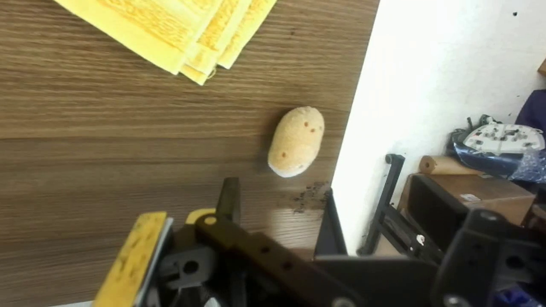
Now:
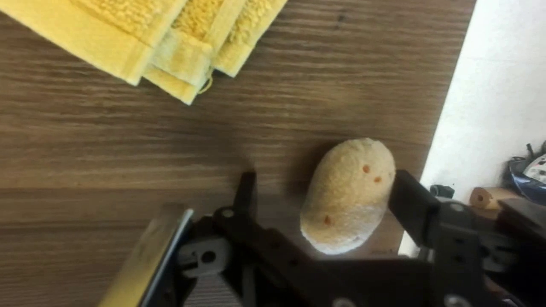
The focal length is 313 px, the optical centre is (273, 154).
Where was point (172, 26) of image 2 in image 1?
[196, 42]
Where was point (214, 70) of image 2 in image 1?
[217, 65]
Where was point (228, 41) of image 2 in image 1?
[227, 49]
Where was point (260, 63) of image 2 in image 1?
[244, 60]
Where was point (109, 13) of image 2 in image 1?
[165, 36]
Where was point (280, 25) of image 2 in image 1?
[256, 37]
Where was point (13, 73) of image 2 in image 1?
[98, 66]
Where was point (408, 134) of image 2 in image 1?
[335, 104]
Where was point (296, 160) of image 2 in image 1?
[265, 120]
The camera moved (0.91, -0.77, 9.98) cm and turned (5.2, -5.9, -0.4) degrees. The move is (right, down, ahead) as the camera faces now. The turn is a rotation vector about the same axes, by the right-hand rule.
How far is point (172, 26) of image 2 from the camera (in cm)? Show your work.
Same point in image 1: (196, 42)
Lens distortion: small
Corrected for the turn = (196, 42) rotated by (-5.2, 5.9, 0.4) degrees = (232, 75)
Parallax in x = 232 − 172 = 60 px
Pixels from centre = 232 − 273 = -41 px
Depth = (focal length × move right − pixels from centre × move ahead) ÷ parallax = (313 × 0.91 − (-41) × 9.98) ÷ 60 = (284.83 − (-409.18)) ÷ 60 = 694.01 ÷ 60 = 11.6 cm
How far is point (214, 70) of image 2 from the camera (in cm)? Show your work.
Same point in image 1: (217, 65)
Lens distortion: small
Corrected for the turn = (217, 65) rotated by (-5.2, 5.9, 0.4) degrees = (251, 96)
Parallax in x = 251 − 214 = 37 px
Pixels from centre = 251 − 273 = -22 px
Depth = (focal length × move right − pixels from centre × move ahead) ÷ parallax = (313 × 0.91 − (-22) × 9.98) ÷ 37 = (284.83 − (-219.56)) ÷ 37 = 504.39 ÷ 37 = 13.6 cm
